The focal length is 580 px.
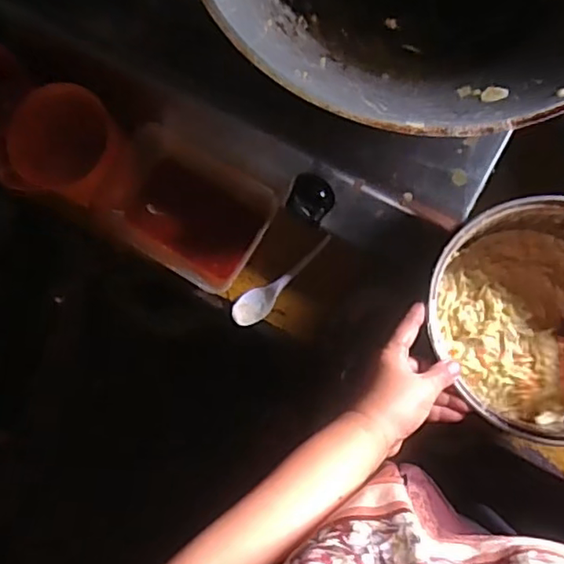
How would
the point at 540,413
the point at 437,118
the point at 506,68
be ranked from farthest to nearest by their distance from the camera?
the point at 540,413
the point at 506,68
the point at 437,118

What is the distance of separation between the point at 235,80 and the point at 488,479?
0.64m

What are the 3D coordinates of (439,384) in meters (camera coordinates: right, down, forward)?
(0.128, 0.083, 0.472)

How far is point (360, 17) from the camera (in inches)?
20.03

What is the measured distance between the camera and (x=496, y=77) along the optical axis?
1.538ft

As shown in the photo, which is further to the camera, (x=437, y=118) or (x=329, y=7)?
(x=329, y=7)

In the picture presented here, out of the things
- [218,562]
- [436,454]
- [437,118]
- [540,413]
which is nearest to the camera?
[218,562]

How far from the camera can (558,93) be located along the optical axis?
0.42 m

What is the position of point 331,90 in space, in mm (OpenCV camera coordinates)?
(37, -144, 438)

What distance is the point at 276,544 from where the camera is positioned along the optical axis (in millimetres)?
366

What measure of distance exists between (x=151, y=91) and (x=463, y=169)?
1.087 feet

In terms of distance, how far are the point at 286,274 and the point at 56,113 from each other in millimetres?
288

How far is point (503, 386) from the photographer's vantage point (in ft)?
1.82

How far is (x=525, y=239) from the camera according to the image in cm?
59.2

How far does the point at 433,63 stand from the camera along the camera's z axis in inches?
19.48

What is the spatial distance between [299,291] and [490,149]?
24.1cm

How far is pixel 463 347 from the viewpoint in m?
0.57

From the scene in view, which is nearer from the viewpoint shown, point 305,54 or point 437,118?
point 437,118

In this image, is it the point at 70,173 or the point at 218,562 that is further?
the point at 70,173

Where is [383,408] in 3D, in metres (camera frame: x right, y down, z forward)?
(0.078, 0.098, 0.448)

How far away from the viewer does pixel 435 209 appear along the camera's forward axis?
52.8 centimetres

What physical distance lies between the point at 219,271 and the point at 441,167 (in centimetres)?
25.8

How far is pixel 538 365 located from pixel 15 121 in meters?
0.56
